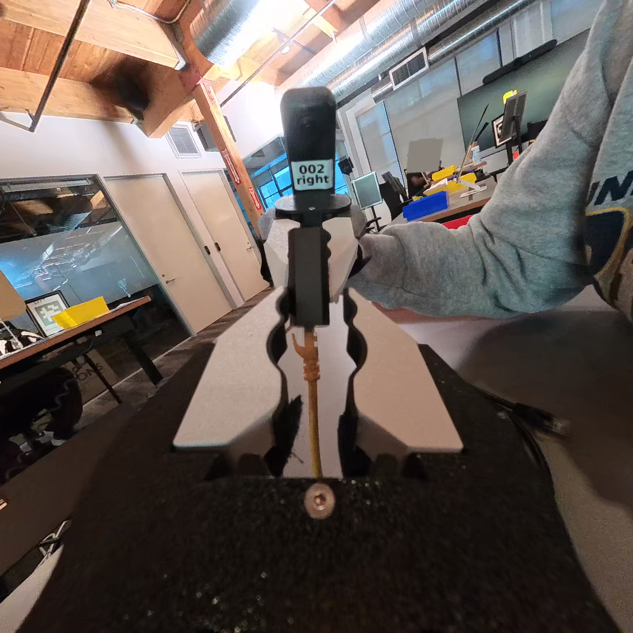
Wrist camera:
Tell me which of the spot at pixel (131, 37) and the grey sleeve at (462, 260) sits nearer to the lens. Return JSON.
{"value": "grey sleeve at (462, 260)"}
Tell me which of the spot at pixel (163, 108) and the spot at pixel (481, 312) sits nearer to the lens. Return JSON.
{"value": "spot at pixel (481, 312)"}
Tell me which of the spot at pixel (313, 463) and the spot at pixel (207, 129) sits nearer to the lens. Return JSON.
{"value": "spot at pixel (313, 463)"}
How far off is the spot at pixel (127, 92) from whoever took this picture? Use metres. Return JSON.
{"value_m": 3.50}
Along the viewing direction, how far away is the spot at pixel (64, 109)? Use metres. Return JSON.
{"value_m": 3.12}
